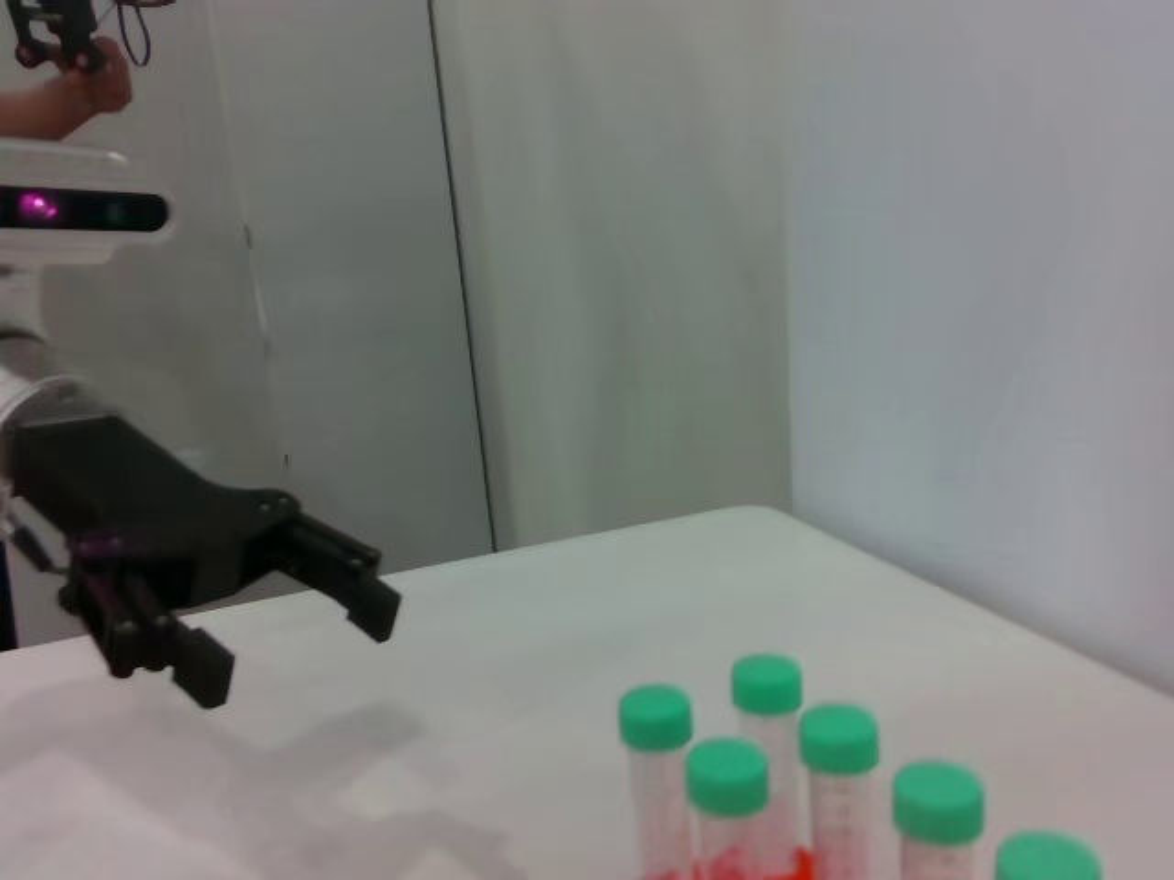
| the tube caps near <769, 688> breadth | 1.9 cm |
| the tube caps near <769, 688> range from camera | 31.7 cm |
